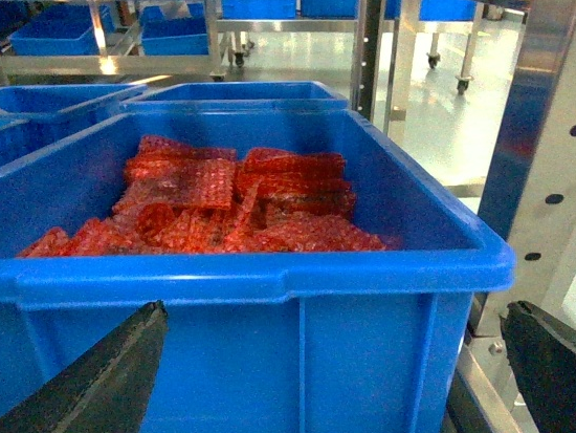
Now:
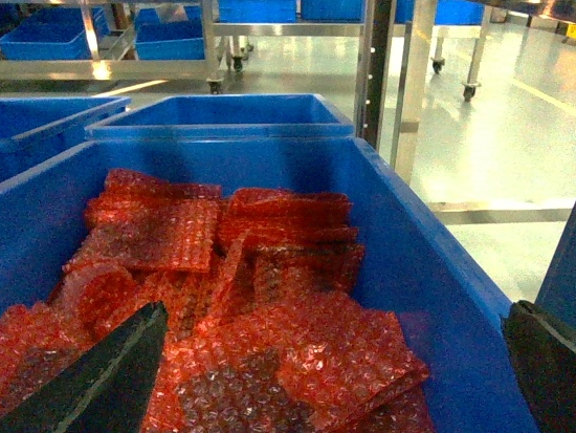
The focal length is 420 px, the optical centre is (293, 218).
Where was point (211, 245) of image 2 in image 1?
[231, 191]
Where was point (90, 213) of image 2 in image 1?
[128, 170]
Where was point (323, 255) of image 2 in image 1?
[321, 202]
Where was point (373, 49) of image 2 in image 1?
[366, 39]
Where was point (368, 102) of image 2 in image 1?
[362, 87]
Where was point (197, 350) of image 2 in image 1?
[228, 250]
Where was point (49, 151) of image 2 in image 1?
[85, 125]
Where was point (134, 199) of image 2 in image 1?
[164, 159]
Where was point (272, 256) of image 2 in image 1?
[280, 202]
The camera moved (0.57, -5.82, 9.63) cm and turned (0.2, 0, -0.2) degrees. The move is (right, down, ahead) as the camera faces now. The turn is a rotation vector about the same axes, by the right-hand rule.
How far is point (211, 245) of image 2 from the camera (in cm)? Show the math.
Match in image 1: (231, 191)
Lens distortion: small
Corrected for the turn = (231, 191) rotated by (-0.2, 0, 0.2) degrees = (231, 192)
Parallax in y = 192 - 245 = -53 px
Pixels from centre = 192 - 218 = -26 px
Depth = (focal length · move down - pixels from centre · move ahead) / parallax = (420 · (-5.82) - (-26) · 9.63) / (-53) = (-2444.4 - (-250.38)) / (-53) = -2194.02 / (-53) = 41.4 cm
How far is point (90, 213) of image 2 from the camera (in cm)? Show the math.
Match in image 1: (128, 170)
Lens distortion: small
Corrected for the turn = (128, 170) rotated by (-0.2, 0, 0.2) degrees = (128, 171)
Parallax in y = 171 - 213 = -42 px
Pixels from centre = 171 - 218 = -47 px
Depth = (focal length · move down - pixels from centre · move ahead) / parallax = (420 · (-5.82) - (-47) · 9.63) / (-42) = (-2444.4 - (-452.61)) / (-42) = -1991.79 / (-42) = 47.4 cm
